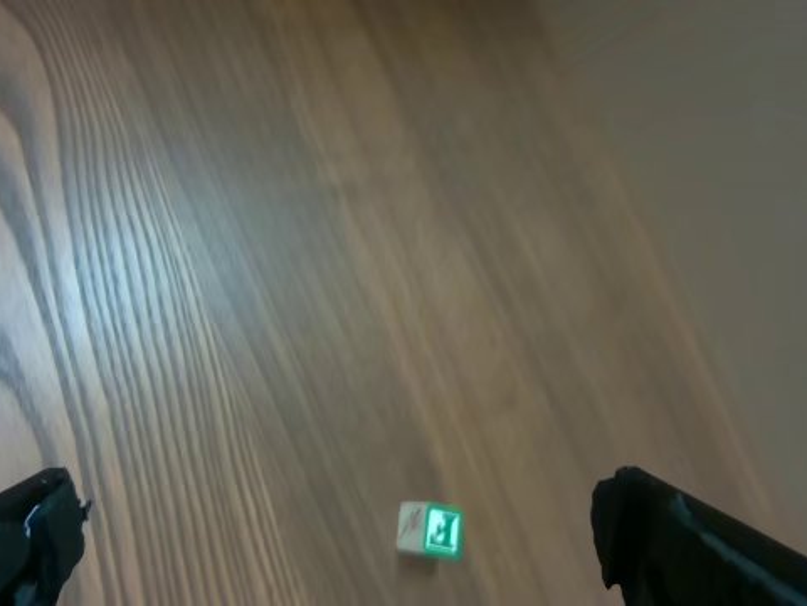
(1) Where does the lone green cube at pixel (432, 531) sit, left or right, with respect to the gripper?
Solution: right
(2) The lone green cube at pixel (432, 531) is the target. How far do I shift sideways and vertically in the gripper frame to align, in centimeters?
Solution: 5.5 cm right / 20.5 cm down
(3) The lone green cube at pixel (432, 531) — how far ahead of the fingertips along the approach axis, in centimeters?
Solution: 17.2 cm
